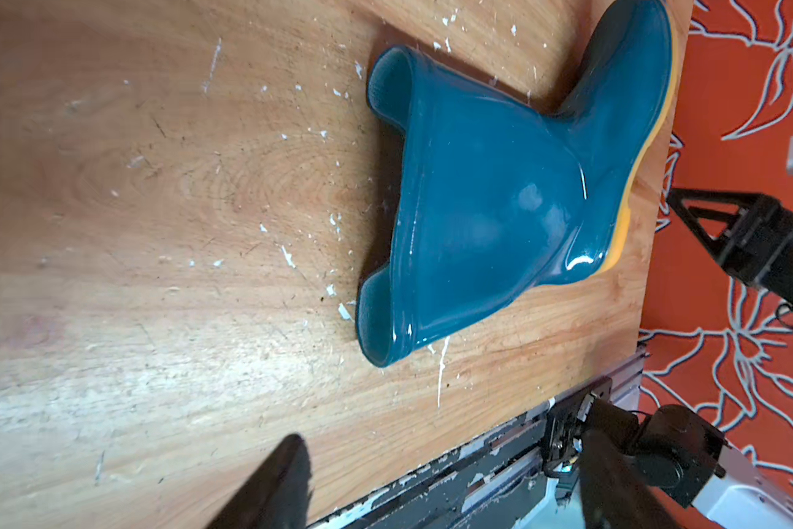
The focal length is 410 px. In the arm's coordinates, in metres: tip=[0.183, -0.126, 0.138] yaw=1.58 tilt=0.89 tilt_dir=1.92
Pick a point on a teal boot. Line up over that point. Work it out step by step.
Teal boot: at (502, 194)
Where the gripper would land: (215, 305)
Gap right in the picture ≈ 0.152 m
Gap up in the picture ≈ 0.031 m
Picture right, in the arm's axes = (cos(yaw), sin(yaw)) = (cos(1.58), sin(1.58)) = (-0.009, 1.000)
Picture up, in the arm's axes = (-sin(yaw), cos(yaw)) = (-1.000, -0.009)
Move = gap right × picture right + gap up × picture up = 0.152 × (-0.009, 1.000) + 0.031 × (-1.000, -0.009) = (-0.032, 0.152) m
Goal = tip + move = (0.183, -0.126) + (-0.032, 0.152) = (0.151, 0.026) m
Distance to move = √((-0.032)² + 0.152²) = 0.155 m
Lined up to begin with (within 0.02 m)? 0.155 ≥ 0.02, so no
